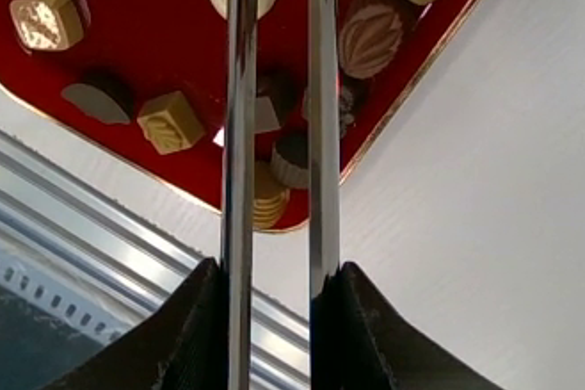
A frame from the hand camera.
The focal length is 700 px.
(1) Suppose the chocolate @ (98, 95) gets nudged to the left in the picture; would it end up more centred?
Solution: no
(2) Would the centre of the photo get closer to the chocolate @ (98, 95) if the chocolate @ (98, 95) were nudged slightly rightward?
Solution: yes
